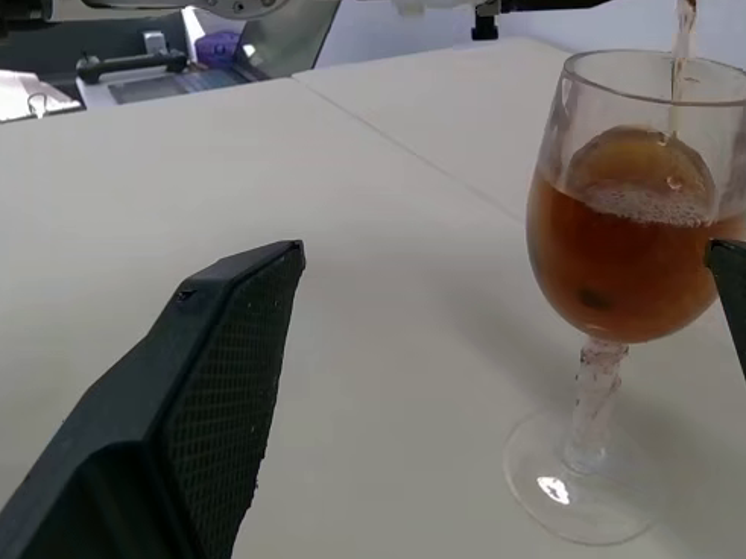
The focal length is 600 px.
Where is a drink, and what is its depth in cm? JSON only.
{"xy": [620, 233], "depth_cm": 17.3}
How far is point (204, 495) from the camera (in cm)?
6.5
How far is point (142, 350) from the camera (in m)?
0.067
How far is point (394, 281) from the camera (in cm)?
36.6
